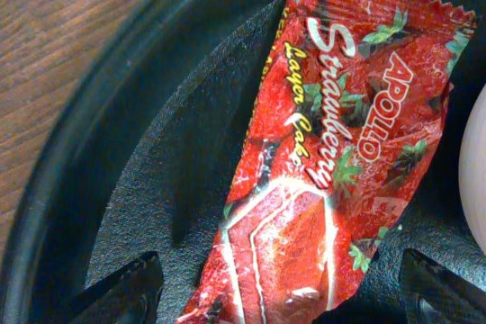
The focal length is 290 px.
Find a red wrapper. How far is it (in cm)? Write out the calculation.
Location: (346, 130)
Endpoints: (247, 140), (410, 196)
Span in the image = sqrt((410 - 247)**2 + (196 - 140)**2) = 172 px
Physical span ~ 5.5 cm
Depth = focal length * physical span / span in the image = 290 * 5.5 / 172 = 9.3 cm
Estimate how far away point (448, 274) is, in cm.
7.4
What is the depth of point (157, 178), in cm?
10.6
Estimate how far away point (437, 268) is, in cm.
7.7
